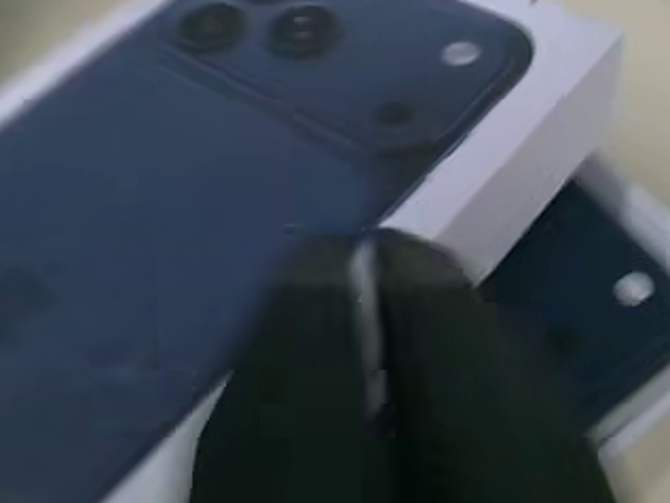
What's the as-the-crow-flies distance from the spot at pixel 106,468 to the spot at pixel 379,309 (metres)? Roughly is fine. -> 0.04 m.
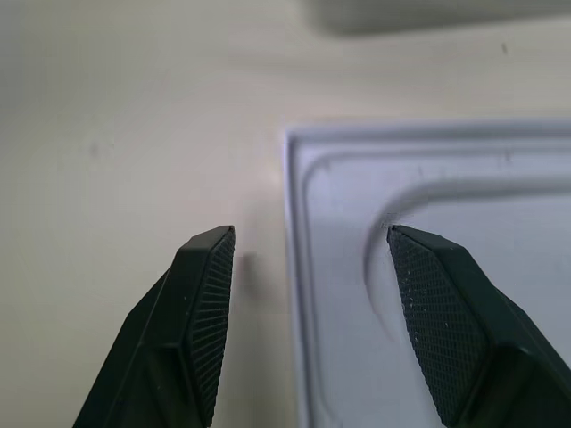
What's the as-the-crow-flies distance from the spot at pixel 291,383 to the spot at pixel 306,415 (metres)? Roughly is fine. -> 0.01 m.
